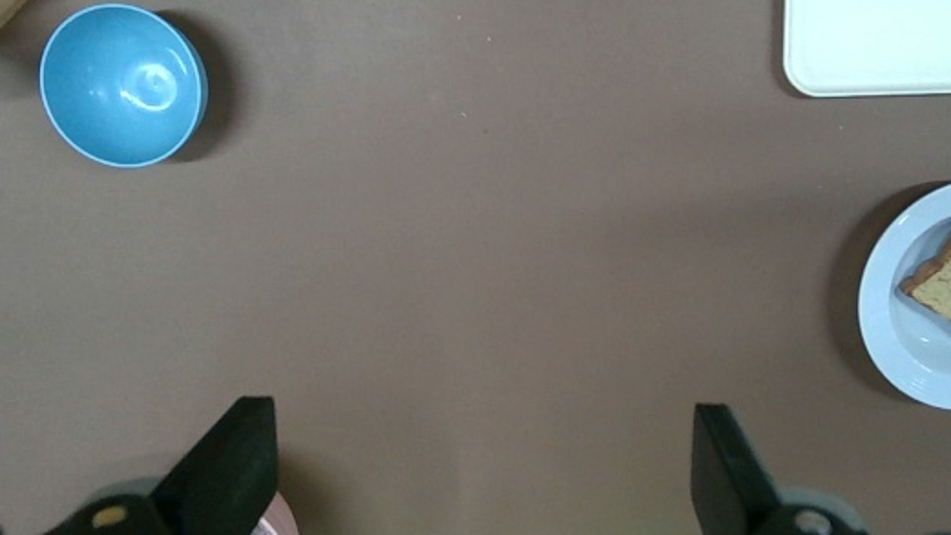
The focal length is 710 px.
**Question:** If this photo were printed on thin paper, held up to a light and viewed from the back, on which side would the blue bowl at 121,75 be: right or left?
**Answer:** right

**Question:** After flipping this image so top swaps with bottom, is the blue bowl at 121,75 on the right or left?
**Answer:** left

